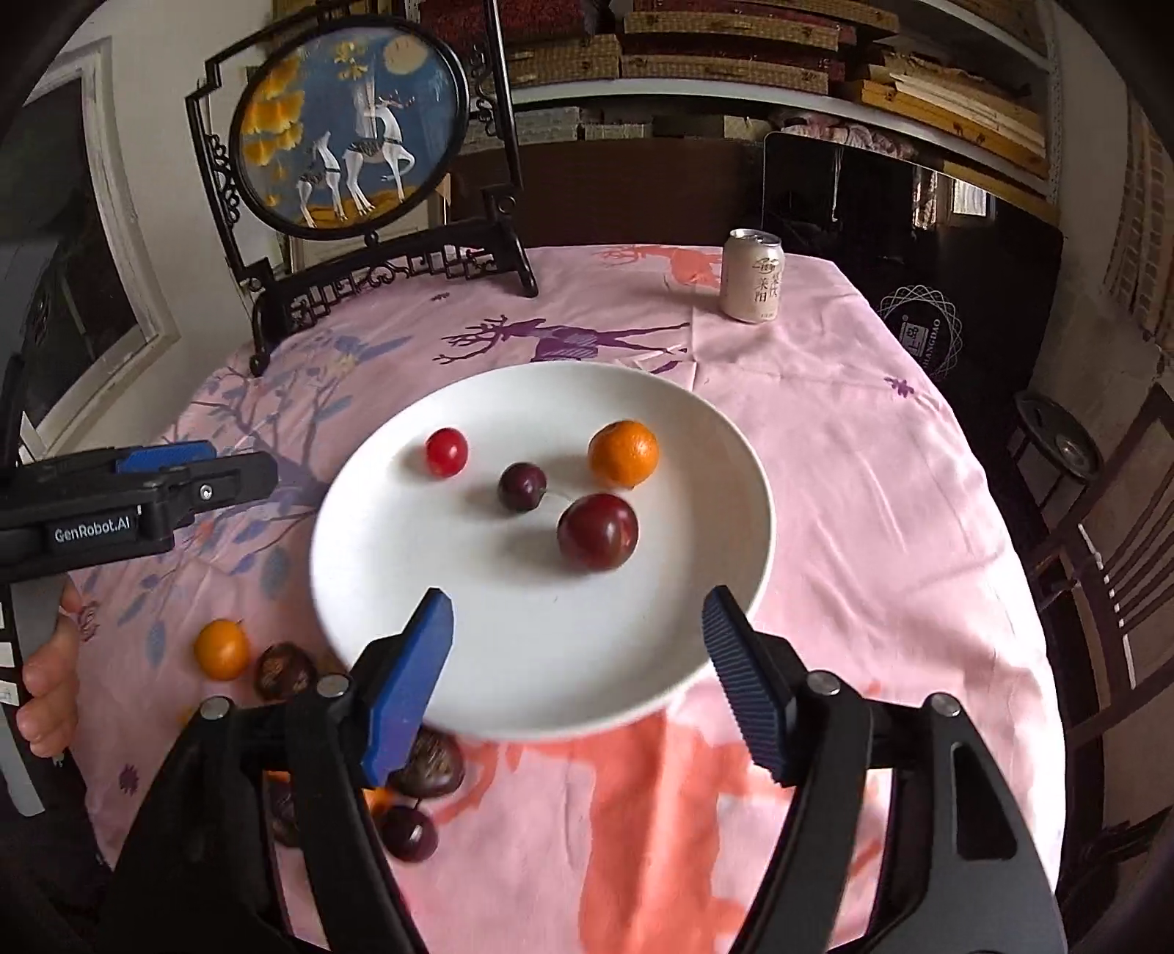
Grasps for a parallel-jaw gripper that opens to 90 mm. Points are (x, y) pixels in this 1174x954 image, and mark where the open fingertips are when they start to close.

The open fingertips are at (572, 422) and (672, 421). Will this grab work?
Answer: No

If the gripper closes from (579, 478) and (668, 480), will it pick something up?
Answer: Yes

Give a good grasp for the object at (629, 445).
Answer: [[577, 483], [670, 467]]

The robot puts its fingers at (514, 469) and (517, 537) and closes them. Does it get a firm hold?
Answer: Yes

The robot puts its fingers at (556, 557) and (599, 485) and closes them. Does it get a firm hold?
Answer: No

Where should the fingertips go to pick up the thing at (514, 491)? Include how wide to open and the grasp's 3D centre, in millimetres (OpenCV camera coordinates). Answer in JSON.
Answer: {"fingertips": [[484, 509], [566, 489]], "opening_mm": 49, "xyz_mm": [-32, 12, 261]}

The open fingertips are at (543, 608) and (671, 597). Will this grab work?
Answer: No

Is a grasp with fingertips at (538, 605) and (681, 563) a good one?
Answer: No

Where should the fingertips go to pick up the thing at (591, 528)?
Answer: [[542, 558], [660, 545]]

